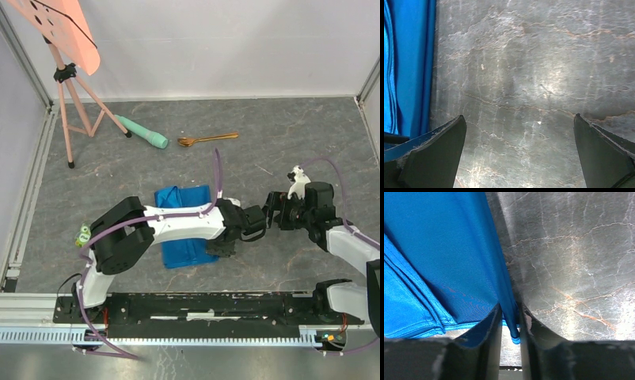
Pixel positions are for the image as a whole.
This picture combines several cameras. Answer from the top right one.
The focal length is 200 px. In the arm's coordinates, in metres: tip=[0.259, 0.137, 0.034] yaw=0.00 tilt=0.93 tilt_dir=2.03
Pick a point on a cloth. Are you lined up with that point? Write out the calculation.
Cloth: at (396, 55)
Going straight down, the gripper lands at: (536, 114)
Gap right in the image ~ -0.204 m
Gap up in the image ~ 0.063 m
Image right, in the arm's axes = (cos(yaw), sin(yaw)) = (cos(0.00), sin(0.00)) = (1.000, 0.000)
Image up, in the arm's axes = (-sin(yaw), cos(yaw)) = (0.000, 1.000)
Move = gap right * image right + gap up * image up = -0.204 * (1.000, 0.000) + 0.063 * (0.000, 1.000) = (-0.204, 0.063) m
Goal = tip + move = (0.259, 0.137) + (-0.204, 0.063) = (0.055, 0.200) m
Length of the move = sqrt((-0.204)**2 + 0.063**2) = 0.214 m
Lined up (within 0.02 m)? 0.214 >= 0.02, so no
